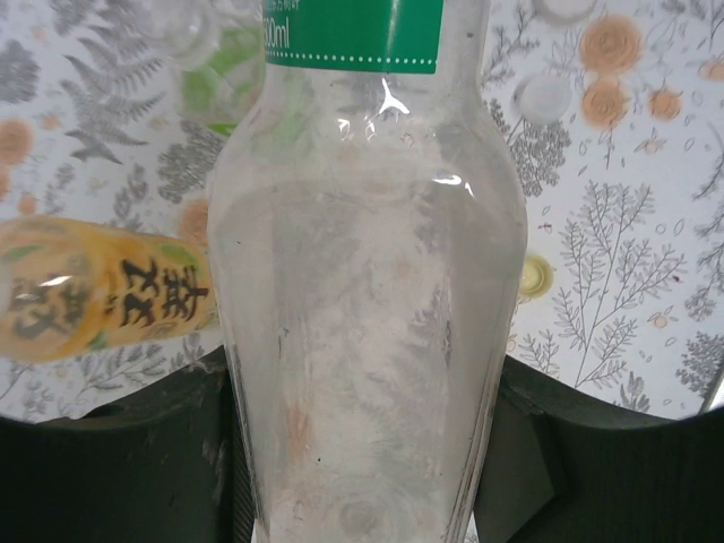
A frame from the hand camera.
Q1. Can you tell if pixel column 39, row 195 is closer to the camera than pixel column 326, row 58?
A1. No

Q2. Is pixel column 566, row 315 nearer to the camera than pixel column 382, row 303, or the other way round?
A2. Pixel column 382, row 303

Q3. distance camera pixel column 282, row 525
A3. 3.9 inches

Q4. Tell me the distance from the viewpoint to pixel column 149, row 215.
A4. 14.1 inches

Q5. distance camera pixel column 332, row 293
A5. 2.9 inches

